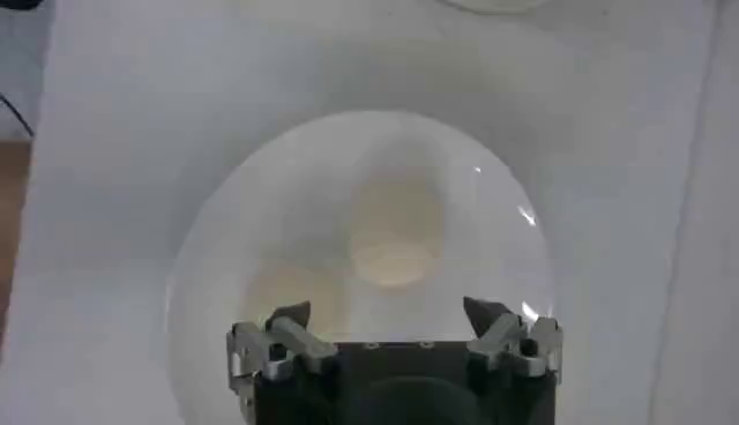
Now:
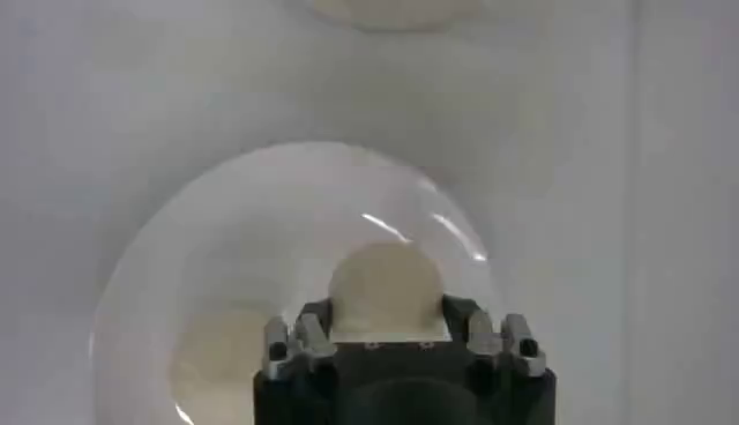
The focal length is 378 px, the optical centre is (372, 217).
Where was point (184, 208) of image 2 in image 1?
[270, 160]
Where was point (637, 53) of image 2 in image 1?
[716, 67]
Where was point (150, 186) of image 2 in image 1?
[236, 134]
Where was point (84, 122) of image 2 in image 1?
[181, 62]
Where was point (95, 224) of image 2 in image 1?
[179, 165]
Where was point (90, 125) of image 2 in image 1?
[186, 65]
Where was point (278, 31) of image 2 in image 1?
out of view
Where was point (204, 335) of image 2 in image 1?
[271, 290]
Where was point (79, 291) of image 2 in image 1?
[156, 229]
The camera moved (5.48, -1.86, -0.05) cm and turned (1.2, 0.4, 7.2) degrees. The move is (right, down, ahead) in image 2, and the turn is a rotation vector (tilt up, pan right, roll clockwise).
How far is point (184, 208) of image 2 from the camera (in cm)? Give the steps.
Same point in image 1: (270, 160)
Lens distortion: small
Without the rotation = (270, 160) rotated by (-1.2, -0.4, -7.2) degrees = (262, 181)
Disparity in x = 262 - 184 = 78 px
Pixels from centre = 262 - 372 = -110 px
Depth = (focal length * move right - pixels from centre * move ahead) / disparity = (378 * 5.48 - (-110) * (-0.05)) / 78 = (2071.44 - 5.5) / 78 = 2065.94 / 78 = 26.5 cm
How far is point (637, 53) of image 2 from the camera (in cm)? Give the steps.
Same point in image 1: (716, 67)
Lens distortion: small
Without the rotation = (716, 67) rotated by (-1.2, -0.4, -7.2) degrees = (687, 36)
Disparity in x = 687 - 637 = 50 px
Pixels from centre = 687 - 372 = 315 px
Depth = (focal length * move right - pixels from centre * move ahead) / disparity = (378 * 5.48 - 315 * (-0.05)) / 50 = (2071.44 - (-15.75)) / 50 = 2087.19 / 50 = 41.7 cm
